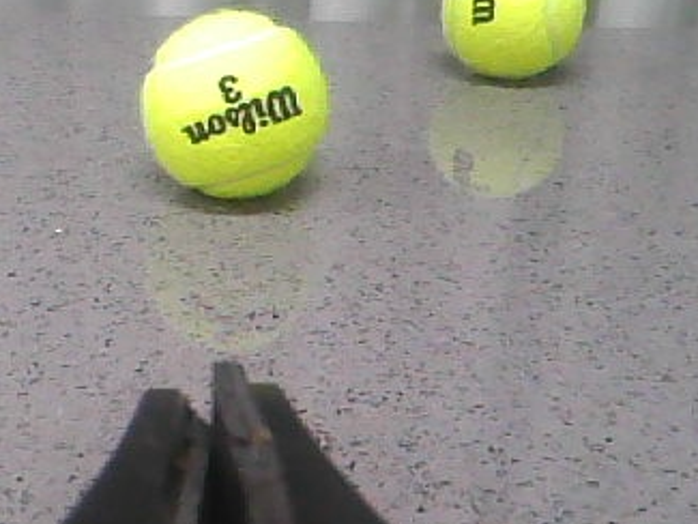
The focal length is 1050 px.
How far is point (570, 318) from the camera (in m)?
0.315
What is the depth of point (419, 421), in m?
0.266
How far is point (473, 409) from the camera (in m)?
0.272
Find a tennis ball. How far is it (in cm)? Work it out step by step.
Location: (235, 104)
Edge pixels: (140, 104), (329, 104)
Size in the image = 329 - 140 = 189 px
Actual size ~ 6.8 cm
Distance from the camera = focal length * actual size / size in the image = 1050 * 6.8 / 189 = 37.8 cm
